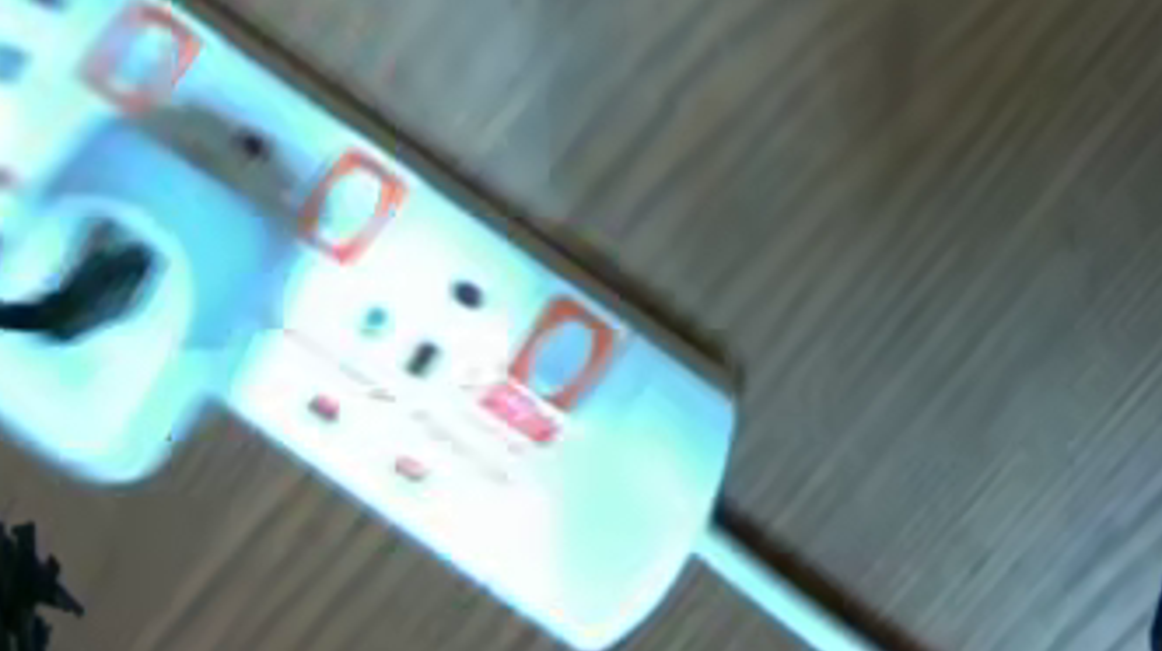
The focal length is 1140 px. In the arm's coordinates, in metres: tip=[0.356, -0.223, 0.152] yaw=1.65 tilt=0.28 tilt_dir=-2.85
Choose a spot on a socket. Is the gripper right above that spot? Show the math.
Socket: pixel (313, 323)
Going straight down, the gripper lands at: (659, 214)
Gap right in the image ≈ -0.073 m
Gap up in the image ≈ -0.020 m
Image right, in the arm's axes = (cos(yaw), sin(yaw)) = (cos(1.65), sin(1.65)) = (-0.079, 0.997)
Image up, in the arm's axes = (-sin(yaw), cos(yaw)) = (-0.997, -0.079)
Move = gap right × image right + gap up × image up = -0.073 × (-0.079, 0.997) + (-0.020) × (-0.997, -0.079) = (0.026, -0.071) m
Goal = tip + move = (0.356, -0.223) + (0.026, -0.071) = (0.382, -0.294) m
Distance to move = √(0.026² + (-0.071)²) = 0.076 m
Lined up (within 0.02 m)? 0.076 ≥ 0.02, so no
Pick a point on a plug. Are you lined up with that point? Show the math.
Plug: pixel (82, 302)
Going straight down, the gripper lands at: (659, 214)
Gap right in the image ≈ -0.102 m
Gap up in the image ≈ -0.006 m
Image right, in the arm's axes = (cos(yaw), sin(yaw)) = (cos(1.65), sin(1.65)) = (-0.079, 0.997)
Image up, in the arm's axes = (-sin(yaw), cos(yaw)) = (-0.997, -0.079)
Move = gap right × image right + gap up × image up = -0.102 × (-0.079, 0.997) + (-0.006) × (-0.997, -0.079) = (0.014, -0.101) m
Goal = tip + move = (0.356, -0.223) + (0.014, -0.101) = (0.370, -0.324) m
Distance to move = √(0.014² + (-0.101)²) = 0.102 m
Lined up (within 0.02 m)? 0.102 ≥ 0.02, so no
